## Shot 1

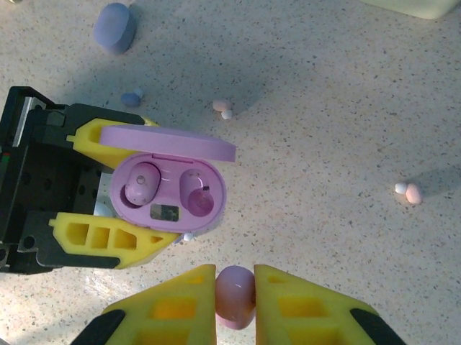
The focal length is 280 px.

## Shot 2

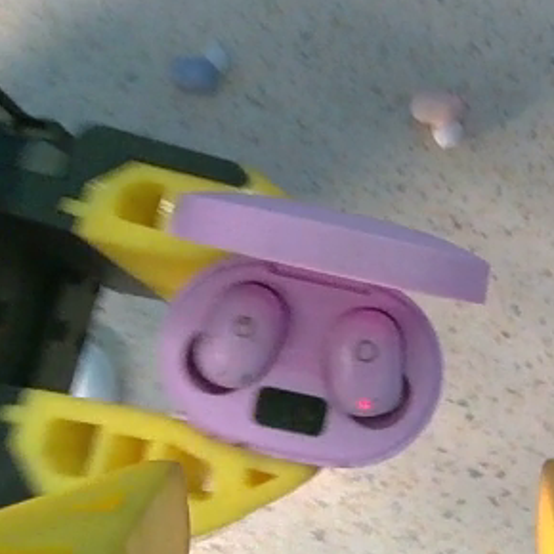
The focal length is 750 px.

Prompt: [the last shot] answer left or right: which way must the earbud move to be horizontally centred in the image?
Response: Left

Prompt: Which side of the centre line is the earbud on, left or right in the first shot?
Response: Left

